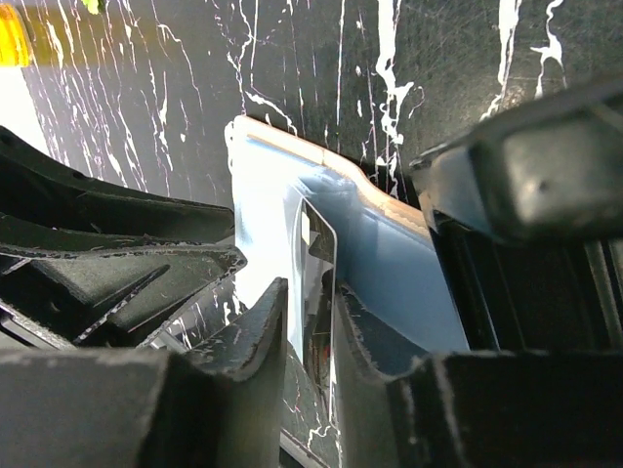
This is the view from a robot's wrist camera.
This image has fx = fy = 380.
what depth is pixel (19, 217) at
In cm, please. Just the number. 17.7
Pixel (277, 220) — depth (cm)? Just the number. 17.5
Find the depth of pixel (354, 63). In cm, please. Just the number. 12.7
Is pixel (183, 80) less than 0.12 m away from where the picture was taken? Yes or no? no
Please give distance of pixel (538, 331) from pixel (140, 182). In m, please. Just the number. 0.310
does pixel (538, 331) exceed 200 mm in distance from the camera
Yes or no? no
